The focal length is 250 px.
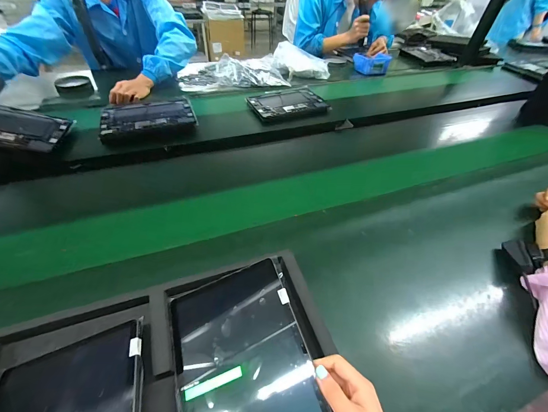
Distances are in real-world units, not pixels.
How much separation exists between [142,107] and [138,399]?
756mm

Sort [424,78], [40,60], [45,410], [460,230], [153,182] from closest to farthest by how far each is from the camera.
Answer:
[45,410] → [460,230] → [153,182] → [40,60] → [424,78]

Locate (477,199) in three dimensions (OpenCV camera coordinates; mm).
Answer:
(492, -16, 616)

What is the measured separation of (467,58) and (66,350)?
1.66 meters

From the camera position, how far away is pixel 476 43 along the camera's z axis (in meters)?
1.12

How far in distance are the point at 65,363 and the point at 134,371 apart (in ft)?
0.32

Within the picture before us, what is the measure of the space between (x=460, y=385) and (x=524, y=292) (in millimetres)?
208

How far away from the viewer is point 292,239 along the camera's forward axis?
0.51m

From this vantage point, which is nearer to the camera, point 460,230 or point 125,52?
point 460,230

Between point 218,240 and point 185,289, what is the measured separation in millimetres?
109

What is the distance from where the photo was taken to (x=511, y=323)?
409mm

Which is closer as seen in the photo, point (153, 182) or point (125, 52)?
point (153, 182)

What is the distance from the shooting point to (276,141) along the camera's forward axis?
81.2 cm

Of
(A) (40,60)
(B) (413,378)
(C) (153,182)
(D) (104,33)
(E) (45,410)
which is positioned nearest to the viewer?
(E) (45,410)

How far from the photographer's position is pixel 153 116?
0.77 metres

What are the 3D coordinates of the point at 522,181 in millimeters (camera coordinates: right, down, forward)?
(638, -62, 654)

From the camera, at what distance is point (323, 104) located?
0.86 meters

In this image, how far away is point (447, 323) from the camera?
0.41 m

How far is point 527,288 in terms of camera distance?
43.1 cm

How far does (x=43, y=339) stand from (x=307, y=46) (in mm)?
1352

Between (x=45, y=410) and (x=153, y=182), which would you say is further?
(x=153, y=182)

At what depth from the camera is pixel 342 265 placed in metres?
0.51

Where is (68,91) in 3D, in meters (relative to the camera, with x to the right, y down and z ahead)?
(-0.679, -0.377, 0.844)
